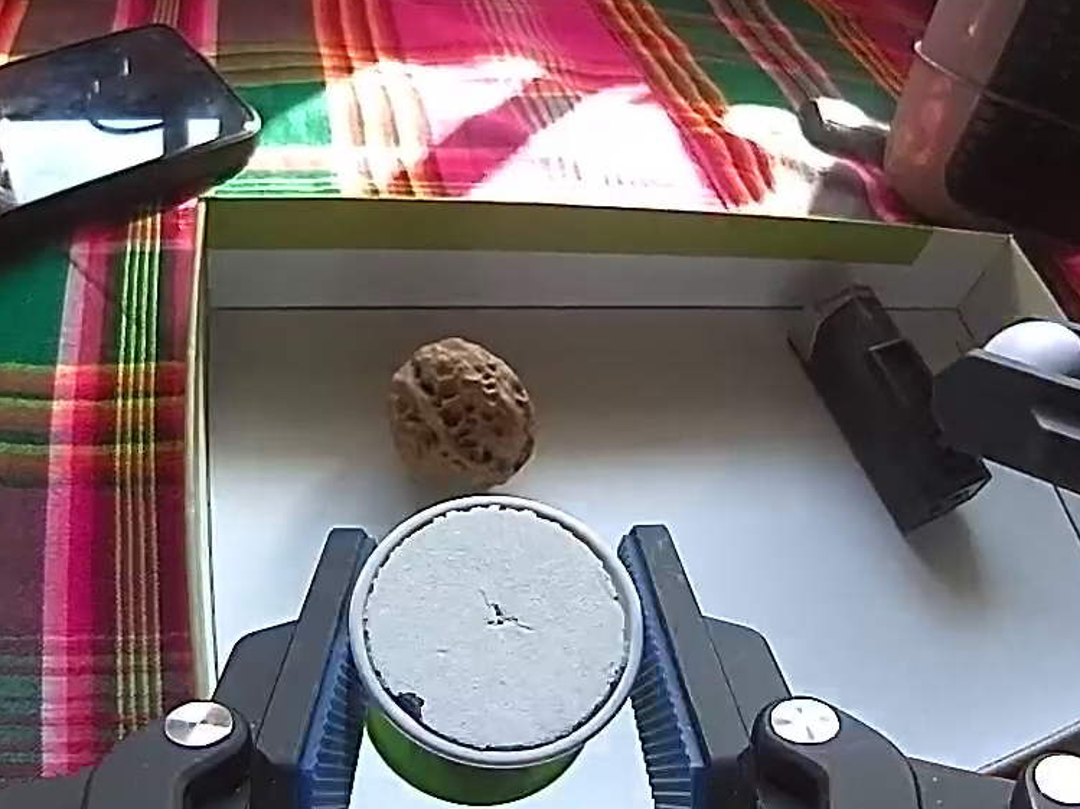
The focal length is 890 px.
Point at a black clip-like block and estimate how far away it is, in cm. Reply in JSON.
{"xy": [893, 403], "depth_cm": 20.8}
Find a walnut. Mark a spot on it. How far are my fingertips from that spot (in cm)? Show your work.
Where the fingertips would meet: at (492, 559), depth ≈ 13.1 cm
Walnut: at (459, 403), depth ≈ 17.2 cm
Forward = object depth − fingertip depth = 17.2 − 13.1 = 4.1 cm
Right of the fingertips ≈ -0.7 cm
Down from the fingertips ≈ -2.0 cm
Distance = √(forward² + right² + down²) = √(4.1² + (-0.7)² + (-2.0)²) = 4.6 cm
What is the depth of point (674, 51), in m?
0.354
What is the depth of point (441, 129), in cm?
27.3
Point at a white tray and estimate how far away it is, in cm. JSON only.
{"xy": [971, 645], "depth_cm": 18.7}
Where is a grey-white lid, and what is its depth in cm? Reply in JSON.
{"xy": [490, 638], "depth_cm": 9.6}
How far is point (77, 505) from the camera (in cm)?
16.6
